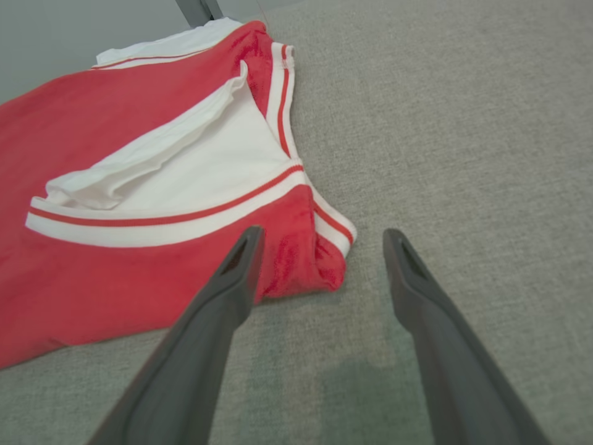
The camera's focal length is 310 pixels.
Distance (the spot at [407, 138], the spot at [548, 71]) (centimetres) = 9.7
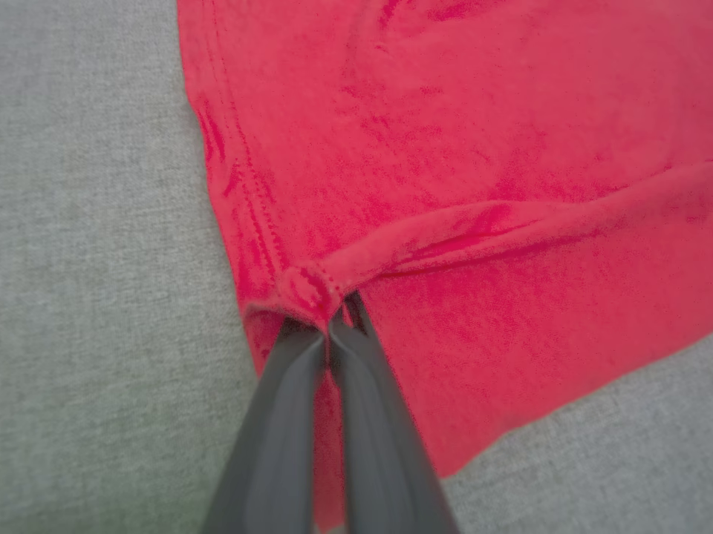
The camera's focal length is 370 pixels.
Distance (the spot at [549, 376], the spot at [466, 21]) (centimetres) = 18.0
